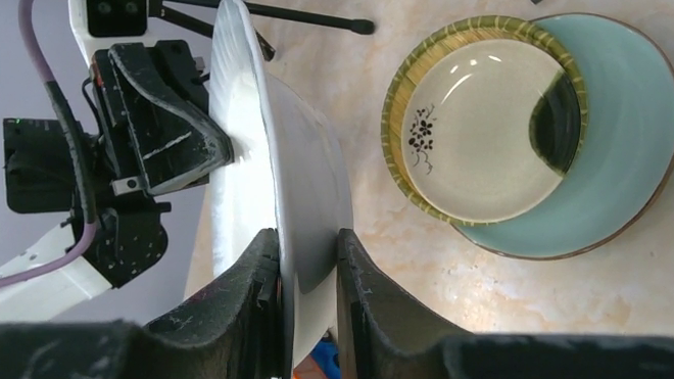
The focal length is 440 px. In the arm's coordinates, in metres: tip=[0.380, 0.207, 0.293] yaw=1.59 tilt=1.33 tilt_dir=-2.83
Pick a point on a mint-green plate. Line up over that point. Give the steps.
Mint-green plate: at (613, 184)
Where the gripper would land: (597, 284)
Gap right in the picture: about 0.030 m
Gap up in the picture: about 0.064 m
Picture right, in the arm's axes = (cos(yaw), sin(yaw)) = (cos(1.59), sin(1.59)) = (-0.019, 1.000)
Picture up, in the arm's axes = (-sin(yaw), cos(yaw)) = (-1.000, -0.019)
Move = gap right * picture right + gap up * picture up = 0.030 * (-0.019, 1.000) + 0.064 * (-1.000, -0.019) = (-0.065, 0.029) m
Target = tip + move = (0.380, 0.207) + (-0.065, 0.029) = (0.315, 0.236) m
Distance to move = sqrt((-0.065)^2 + 0.029^2) = 0.071 m
Lined up to begin with (within 0.02 m)? 0.071 >= 0.02, so no
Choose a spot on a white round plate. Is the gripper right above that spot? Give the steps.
White round plate: at (282, 189)
Where the gripper would land: (597, 284)
Gap right in the picture: about 0.023 m (measured in the arm's xy plane; from this camera angle, the point appears left of the landing spot)
Gap up in the picture: about 0.007 m
Picture right, in the arm's axes = (cos(yaw), sin(yaw)) = (cos(1.59), sin(1.59)) = (-0.019, 1.000)
Picture up, in the arm's axes = (-sin(yaw), cos(yaw)) = (-1.000, -0.019)
Move = gap right * picture right + gap up * picture up = 0.023 * (-0.019, 1.000) + 0.007 * (-1.000, -0.019) = (-0.007, 0.023) m
Target = tip + move = (0.380, 0.207) + (-0.007, 0.023) = (0.373, 0.230) m
Distance to move = sqrt((-0.007)^2 + 0.023^2) = 0.024 m
Lined up (within 0.02 m)? 0.024 >= 0.02, so no
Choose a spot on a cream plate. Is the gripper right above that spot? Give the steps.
Cream plate: at (492, 117)
Where the gripper would land: (597, 284)
Gap right in the picture: about -0.045 m
Gap up in the picture: about 0.140 m
Picture right, in the arm's axes = (cos(yaw), sin(yaw)) = (cos(1.59), sin(1.59)) = (-0.019, 1.000)
Picture up, in the arm's axes = (-sin(yaw), cos(yaw)) = (-1.000, -0.019)
Move = gap right * picture right + gap up * picture up = -0.045 * (-0.019, 1.000) + 0.140 * (-1.000, -0.019) = (-0.139, -0.048) m
Target = tip + move = (0.380, 0.207) + (-0.139, -0.048) = (0.241, 0.159) m
Distance to move = sqrt((-0.139)^2 + (-0.048)^2) = 0.147 m
Lined up (within 0.02 m)? 0.147 >= 0.02, so no
